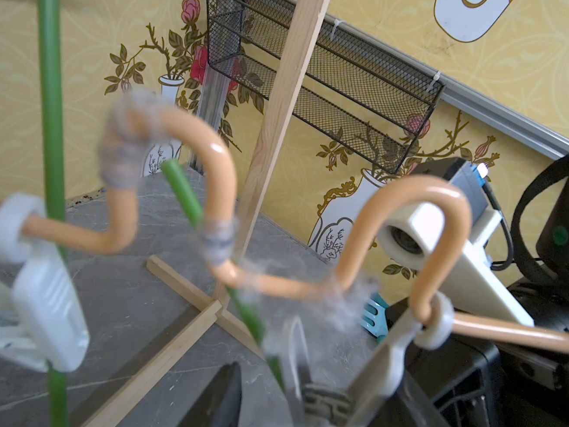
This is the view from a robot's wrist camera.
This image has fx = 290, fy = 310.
* **point (x=466, y=370) distance from lens:** 0.122 metres
* **distance camera to point (x=261, y=115):** 0.699 metres
* **point (x=527, y=108) depth value:** 0.456 metres
* **distant one of point (x=206, y=403), point (x=536, y=36):** point (x=536, y=36)
* **straight-line distance point (x=536, y=36) to point (x=466, y=370):** 0.543 metres
